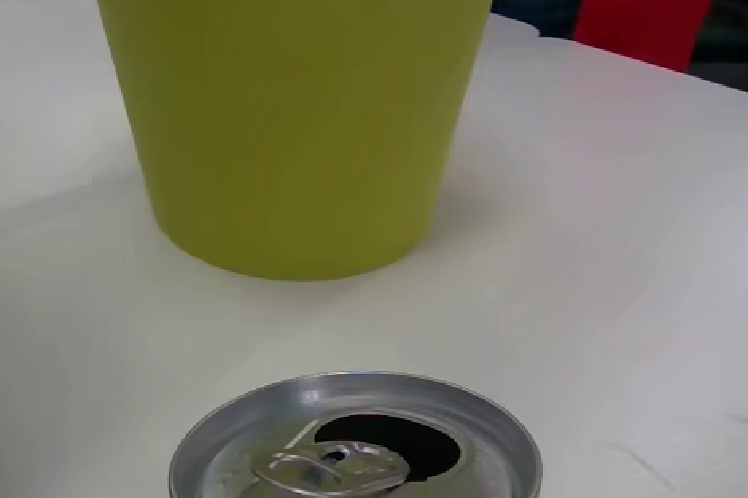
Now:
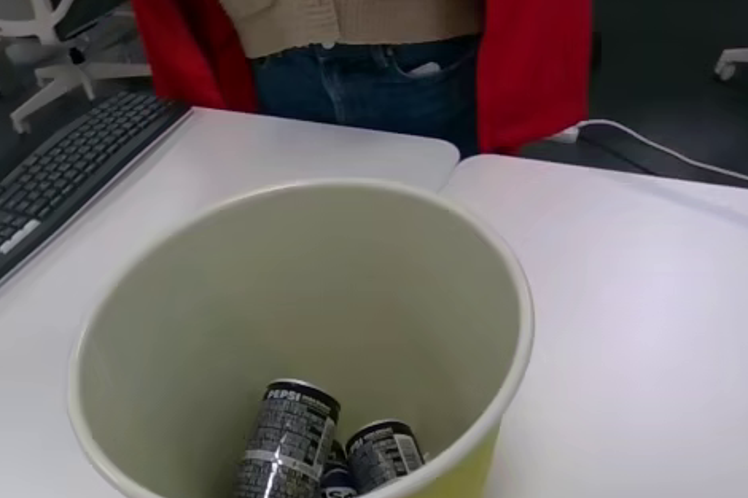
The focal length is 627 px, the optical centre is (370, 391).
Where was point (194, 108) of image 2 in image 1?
out of view
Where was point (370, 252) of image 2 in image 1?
out of view
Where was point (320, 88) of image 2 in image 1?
out of view
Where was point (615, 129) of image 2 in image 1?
hidden
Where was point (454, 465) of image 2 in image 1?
moved
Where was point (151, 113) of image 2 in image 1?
out of view
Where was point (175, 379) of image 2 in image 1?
out of view
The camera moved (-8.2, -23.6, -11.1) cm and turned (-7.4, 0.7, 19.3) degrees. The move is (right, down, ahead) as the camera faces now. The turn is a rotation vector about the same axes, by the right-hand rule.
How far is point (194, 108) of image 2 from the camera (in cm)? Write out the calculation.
Same point in image 1: out of view, so can't triangulate
Depth by eye ~ 88.3 cm
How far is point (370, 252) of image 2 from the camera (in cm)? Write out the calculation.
Same point in image 1: out of view, so can't triangulate
Depth by eye ~ 36.0 cm
